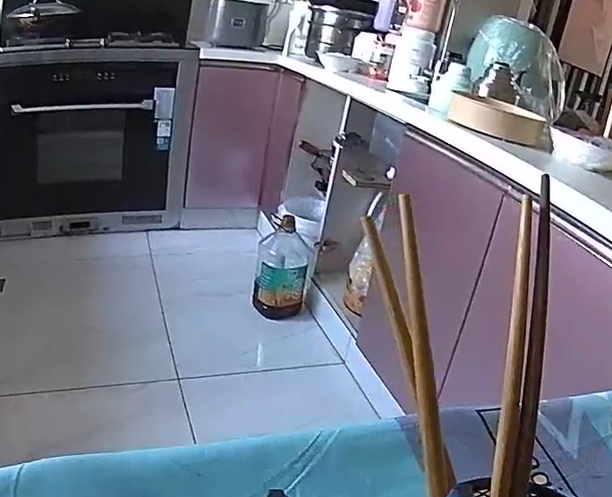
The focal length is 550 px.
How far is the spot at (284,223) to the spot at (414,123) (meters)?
About 0.617 m, straight-line.
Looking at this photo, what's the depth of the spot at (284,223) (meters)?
1.666 m or so.
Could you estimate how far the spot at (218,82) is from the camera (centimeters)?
Approximately 202.0 cm.
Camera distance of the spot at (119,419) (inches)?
The depth is 48.7 in.
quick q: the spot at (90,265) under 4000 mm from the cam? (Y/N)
Y.
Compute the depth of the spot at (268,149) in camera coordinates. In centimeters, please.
The camera is 221.9 cm from the spot at (268,149).
